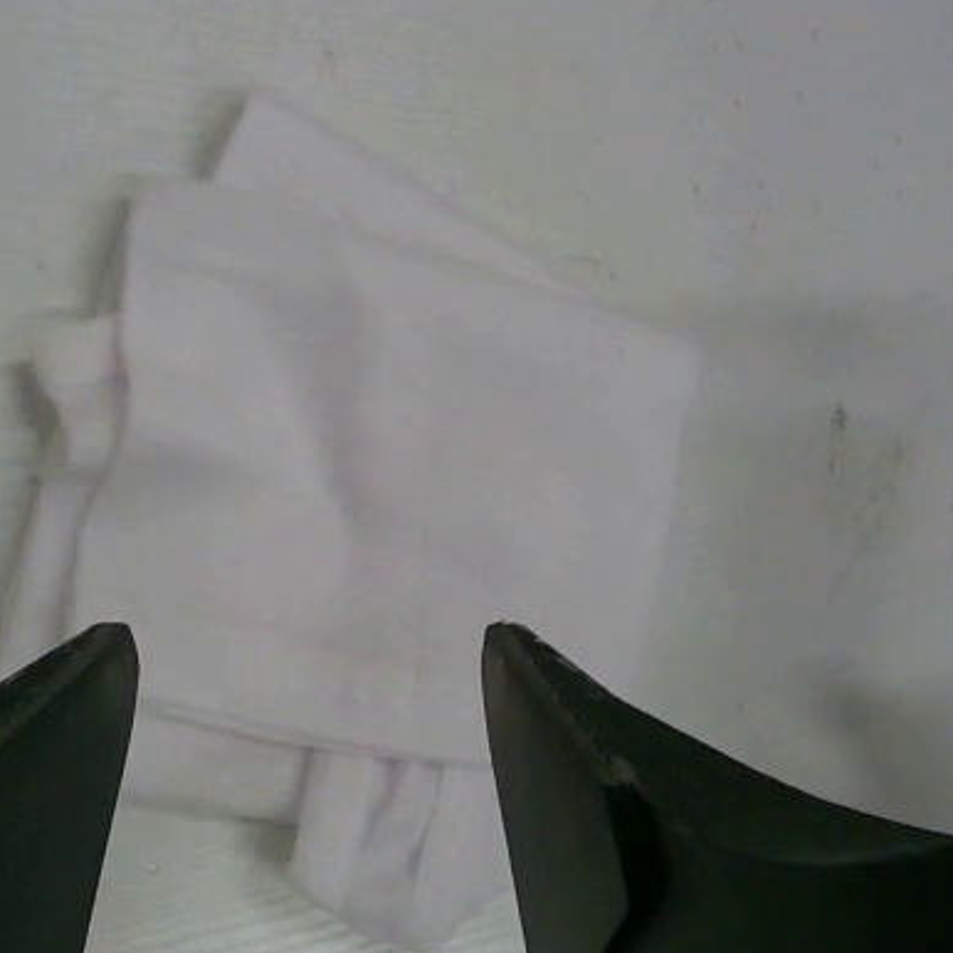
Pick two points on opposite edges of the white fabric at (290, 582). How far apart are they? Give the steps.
Physical size ≈ 18.7 cm
Edges: (161, 799), (495, 239)
Size in the image = √((495 − 161)² + (799 − 239)²) = 652 px
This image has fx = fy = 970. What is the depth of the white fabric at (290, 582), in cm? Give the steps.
Depth = focal length × physical size / size in the image = 970 × 18.7 / 652 = 27.8 cm
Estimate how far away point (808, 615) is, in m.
0.332
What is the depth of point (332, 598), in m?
0.253
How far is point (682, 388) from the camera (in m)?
0.289
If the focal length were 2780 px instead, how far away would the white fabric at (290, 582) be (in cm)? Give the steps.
Depth = focal length × physical size / size in the image = 2780 × 18.7 / 652 = 79.7 cm
